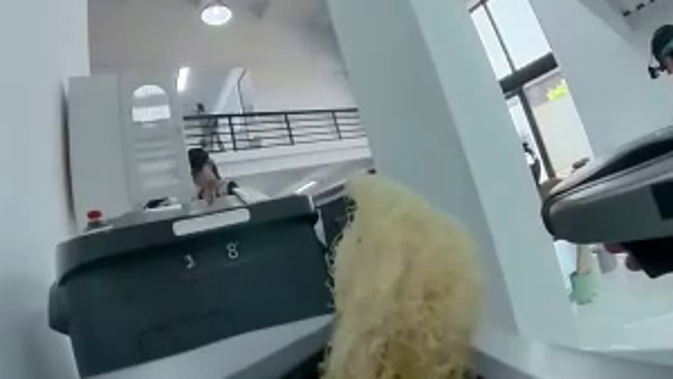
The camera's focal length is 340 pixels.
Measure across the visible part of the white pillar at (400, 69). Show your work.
True size ~ 28.9 cm
Endpoints: (352, 87), (478, 41)
Size in the image = sqrt((478 - 352)**2 + (87 - 41)**2) = 134 px
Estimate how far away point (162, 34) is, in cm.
448.2
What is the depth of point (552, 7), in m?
4.952
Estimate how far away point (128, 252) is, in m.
0.462
